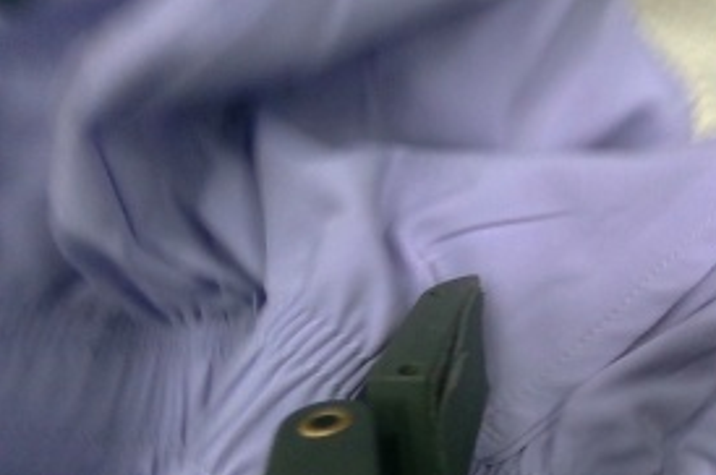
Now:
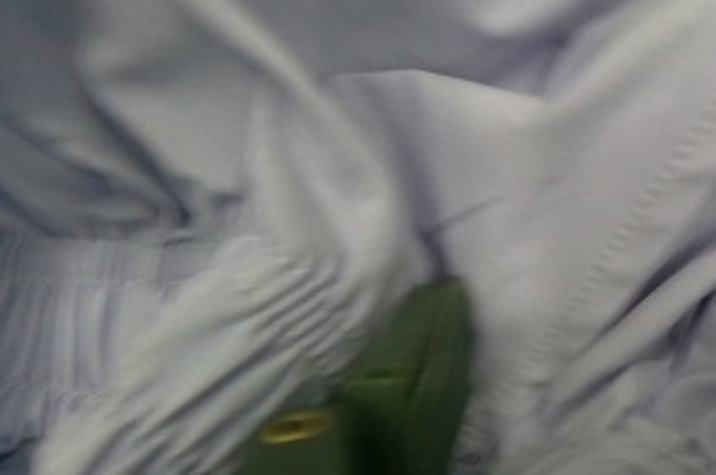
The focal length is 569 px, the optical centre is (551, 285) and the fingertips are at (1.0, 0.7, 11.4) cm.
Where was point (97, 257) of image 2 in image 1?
[201, 337]
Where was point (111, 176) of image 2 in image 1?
[215, 279]
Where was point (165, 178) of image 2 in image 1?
[251, 276]
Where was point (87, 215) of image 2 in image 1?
[195, 306]
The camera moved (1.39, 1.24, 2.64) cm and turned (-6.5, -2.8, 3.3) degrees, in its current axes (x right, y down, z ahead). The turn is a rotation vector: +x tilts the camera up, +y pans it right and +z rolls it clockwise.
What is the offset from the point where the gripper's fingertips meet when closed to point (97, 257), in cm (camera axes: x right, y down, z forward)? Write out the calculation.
Match in image 1: (201, 337)
Lens distortion: small
Corrected for the turn = (201, 337) rotated by (6.5, 2.8, -3.3) degrees = (242, 290)
Parallax in x = 242 − 97 = 145 px
Pixels from centre = 242 − 551 = -309 px
Depth = (focal length × move right − pixels from centre × move ahead) / parallax = (569 × 1.39 − (-309) × 2.64) / 145 = (790.91 − (-815.76)) / 145 = 1606.67 / 145 = 11.1 cm
Right of the camera ≈ -9.0 cm
Down from the camera ≈ -0.6 cm
Offset = (right, down, depth) − fingertips = (-9.0, -0.6, 11.1) − (1.0, 0.7, 11.4) = (-10.0, -1.3, -0.3) cm
Would closing now pinch that exact spot? no
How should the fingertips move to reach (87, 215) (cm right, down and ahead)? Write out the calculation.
Match in image 1: (195, 306)
Lens distortion: small
Corrected for the turn = (195, 306) rotated by (6.5, 2.8, -3.3) degrees = (232, 261)
Parallax in x = 232 − 87 = 145 px
Pixels from centre = 232 − 551 = -319 px
Depth = (focal length × move right − pixels from centre × move ahead) / parallax = (569 × 1.39 − (-319) × 2.64) / 145 = (790.91 − (-842.16)) / 145 = 1633.07 / 145 = 11.3 cm
Right of the camera = (x − centre x) × depth / focal length = (87 − 551) × 11.3 / 569 = -9.2 cm
Down from the camera = (y − centre y) × depth / focal length = (215 − 285) × 11.3 / 569 = -1.4 cm
Offset = (right, down, depth) − fingertips = (-9.2, -1.4, 11.3) − (1.0, 0.7, 11.4) = (-10.2, -2.1, -0.1) cm
Would closing now pinch that exact spot? no
